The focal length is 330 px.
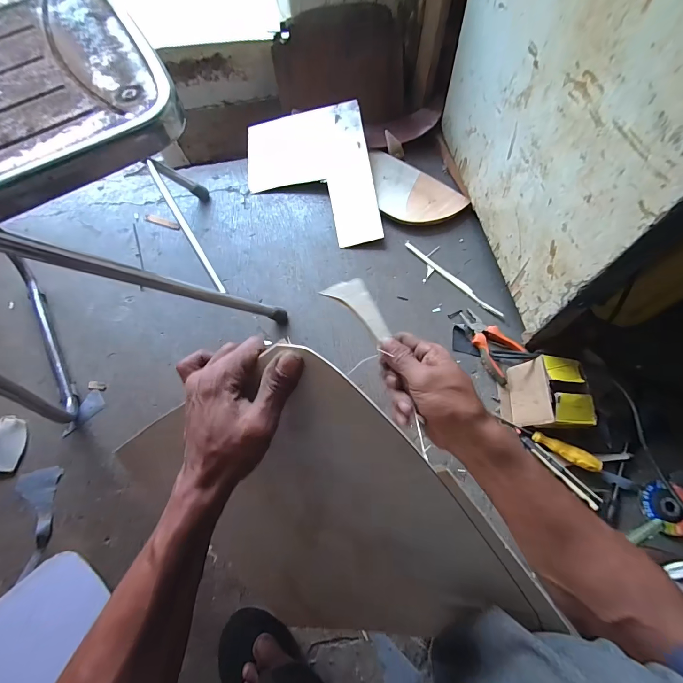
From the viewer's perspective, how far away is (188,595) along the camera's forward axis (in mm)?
259

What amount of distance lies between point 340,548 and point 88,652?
223 millimetres

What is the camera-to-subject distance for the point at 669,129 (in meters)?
0.323

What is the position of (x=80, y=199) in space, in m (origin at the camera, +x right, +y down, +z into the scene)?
(-0.665, -0.361, 0.853)

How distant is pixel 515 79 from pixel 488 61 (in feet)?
0.373

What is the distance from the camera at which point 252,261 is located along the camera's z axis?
30.25 inches

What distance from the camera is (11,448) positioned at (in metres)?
0.606

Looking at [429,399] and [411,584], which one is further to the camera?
[411,584]

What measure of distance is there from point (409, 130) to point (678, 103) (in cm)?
65.6

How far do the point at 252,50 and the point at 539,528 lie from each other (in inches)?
45.36

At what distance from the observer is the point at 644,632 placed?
9.74 inches

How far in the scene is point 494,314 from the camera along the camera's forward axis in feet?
2.274

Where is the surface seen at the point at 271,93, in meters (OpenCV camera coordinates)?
(-0.199, -0.704, 0.951)

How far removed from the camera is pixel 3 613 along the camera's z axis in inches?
19.62

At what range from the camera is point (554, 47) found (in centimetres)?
44.3

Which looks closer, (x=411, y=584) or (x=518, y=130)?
(x=411, y=584)

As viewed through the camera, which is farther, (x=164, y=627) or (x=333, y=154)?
(x=333, y=154)

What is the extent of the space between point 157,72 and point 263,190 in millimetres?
507

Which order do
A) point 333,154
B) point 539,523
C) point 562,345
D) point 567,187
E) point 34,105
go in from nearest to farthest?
point 539,523
point 34,105
point 567,187
point 562,345
point 333,154

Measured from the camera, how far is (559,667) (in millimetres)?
185

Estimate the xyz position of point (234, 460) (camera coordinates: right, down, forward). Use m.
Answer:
(-0.078, 0.086, 0.244)

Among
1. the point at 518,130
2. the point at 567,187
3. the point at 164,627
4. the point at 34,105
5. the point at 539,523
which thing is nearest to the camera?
the point at 164,627

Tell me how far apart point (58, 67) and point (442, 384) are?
0.529 m
